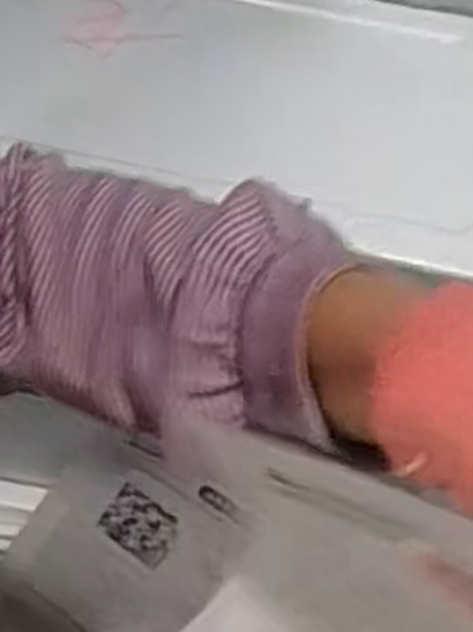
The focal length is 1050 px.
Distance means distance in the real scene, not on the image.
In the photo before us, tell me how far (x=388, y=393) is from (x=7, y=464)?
685 millimetres

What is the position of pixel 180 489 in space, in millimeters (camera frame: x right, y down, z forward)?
(-46, 141, 873)

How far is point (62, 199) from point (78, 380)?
61 mm

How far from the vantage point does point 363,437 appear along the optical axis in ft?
0.94

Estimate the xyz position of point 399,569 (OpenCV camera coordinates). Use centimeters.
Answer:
(4.6, 7.2, 31.2)

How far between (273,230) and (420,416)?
0.08m

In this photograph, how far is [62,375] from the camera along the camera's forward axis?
0.34 metres

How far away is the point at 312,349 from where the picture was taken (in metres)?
0.27

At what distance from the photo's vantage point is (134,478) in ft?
2.83

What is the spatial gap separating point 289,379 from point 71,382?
0.09m

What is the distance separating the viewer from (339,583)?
328mm

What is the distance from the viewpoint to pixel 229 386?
300mm

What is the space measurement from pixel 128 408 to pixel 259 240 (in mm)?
80

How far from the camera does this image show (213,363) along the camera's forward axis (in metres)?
0.30

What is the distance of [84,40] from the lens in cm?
75.3

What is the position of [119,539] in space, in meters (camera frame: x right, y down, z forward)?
(-0.098, 0.183, 0.881)

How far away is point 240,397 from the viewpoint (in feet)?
0.99

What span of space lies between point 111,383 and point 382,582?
0.10m
